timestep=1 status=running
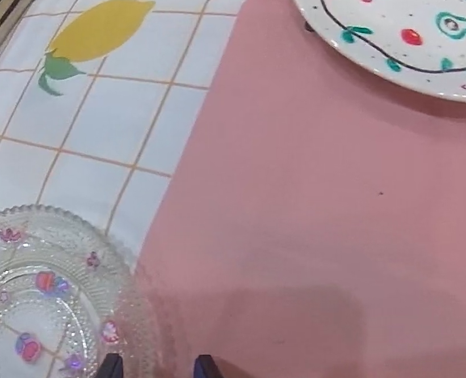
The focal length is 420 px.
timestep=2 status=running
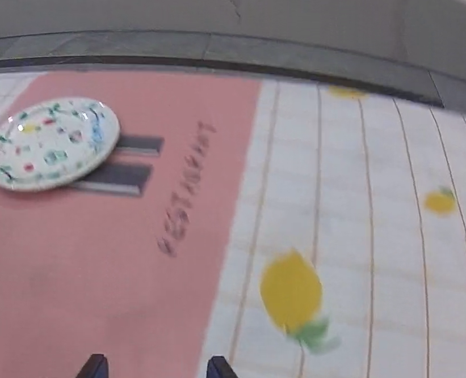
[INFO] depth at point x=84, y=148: 16 inches
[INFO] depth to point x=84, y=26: 56 inches
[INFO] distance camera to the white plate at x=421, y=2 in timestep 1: 7 inches
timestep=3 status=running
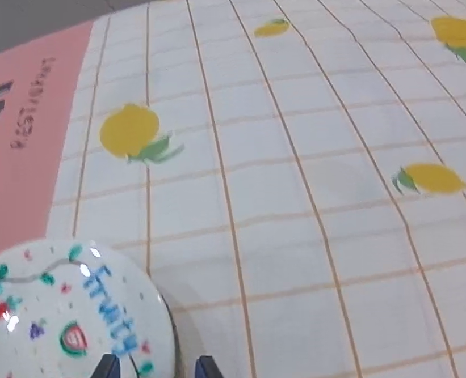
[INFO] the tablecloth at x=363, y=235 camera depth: 9 inches
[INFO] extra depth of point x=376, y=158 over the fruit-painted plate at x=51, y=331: 3 inches
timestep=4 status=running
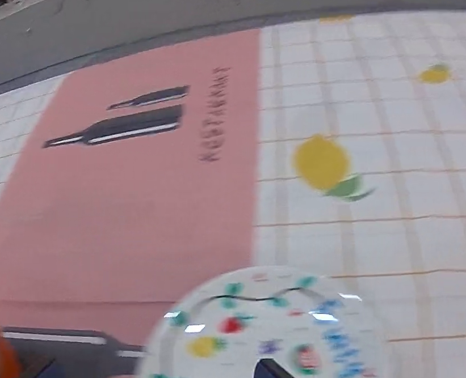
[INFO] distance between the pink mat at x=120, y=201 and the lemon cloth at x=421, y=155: 11 inches
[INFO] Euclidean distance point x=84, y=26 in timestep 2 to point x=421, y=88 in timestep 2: 46 inches
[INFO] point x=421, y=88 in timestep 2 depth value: 50 inches
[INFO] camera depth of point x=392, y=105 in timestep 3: 12 inches
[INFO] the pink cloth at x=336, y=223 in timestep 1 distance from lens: 6 inches
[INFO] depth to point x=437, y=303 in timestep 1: 6 inches
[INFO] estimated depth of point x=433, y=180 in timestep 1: 6 inches
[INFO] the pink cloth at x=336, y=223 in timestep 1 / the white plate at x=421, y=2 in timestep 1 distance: 5 inches
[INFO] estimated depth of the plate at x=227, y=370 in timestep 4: 9 inches
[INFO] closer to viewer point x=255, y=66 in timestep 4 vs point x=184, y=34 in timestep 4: Point x=255, y=66 in timestep 4
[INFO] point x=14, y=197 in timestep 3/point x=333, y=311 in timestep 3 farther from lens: Point x=14, y=197 in timestep 3
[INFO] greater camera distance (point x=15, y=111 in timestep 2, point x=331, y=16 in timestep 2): Point x=331, y=16 in timestep 2
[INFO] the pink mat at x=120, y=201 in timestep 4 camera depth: 15 inches
